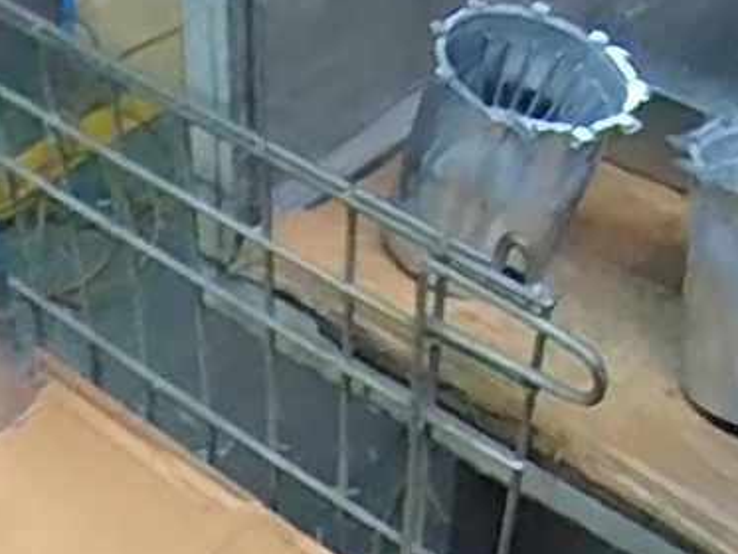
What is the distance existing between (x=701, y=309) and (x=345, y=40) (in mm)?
266

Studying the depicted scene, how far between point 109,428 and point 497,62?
12.41 inches

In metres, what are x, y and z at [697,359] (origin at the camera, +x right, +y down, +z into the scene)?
(0.146, 0.037, 0.536)

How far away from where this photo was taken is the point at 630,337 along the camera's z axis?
0.59m

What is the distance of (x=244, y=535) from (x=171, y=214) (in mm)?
180

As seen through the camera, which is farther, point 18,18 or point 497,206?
point 18,18

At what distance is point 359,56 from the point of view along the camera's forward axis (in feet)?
2.29

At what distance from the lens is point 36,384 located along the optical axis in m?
0.74

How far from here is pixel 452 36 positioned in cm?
56.1

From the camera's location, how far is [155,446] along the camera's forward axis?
2.353 feet

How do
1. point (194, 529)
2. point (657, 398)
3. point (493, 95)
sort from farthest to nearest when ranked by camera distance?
1. point (194, 529)
2. point (493, 95)
3. point (657, 398)

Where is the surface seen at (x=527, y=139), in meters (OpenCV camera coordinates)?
(0.068, -0.059, 0.521)

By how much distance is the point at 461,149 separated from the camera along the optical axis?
54.4 cm

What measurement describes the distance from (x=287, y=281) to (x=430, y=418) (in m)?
0.10

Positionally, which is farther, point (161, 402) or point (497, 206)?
point (161, 402)

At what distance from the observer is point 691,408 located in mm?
544

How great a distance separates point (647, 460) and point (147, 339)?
0.31 m

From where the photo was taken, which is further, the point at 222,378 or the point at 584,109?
the point at 222,378

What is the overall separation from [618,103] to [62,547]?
375 mm

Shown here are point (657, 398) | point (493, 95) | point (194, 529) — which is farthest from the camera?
point (194, 529)

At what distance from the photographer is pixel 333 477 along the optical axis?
0.64 metres

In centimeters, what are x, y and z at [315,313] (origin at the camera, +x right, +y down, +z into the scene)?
(-2.6, 1.8, 60.2)

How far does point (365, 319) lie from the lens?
22.64 inches
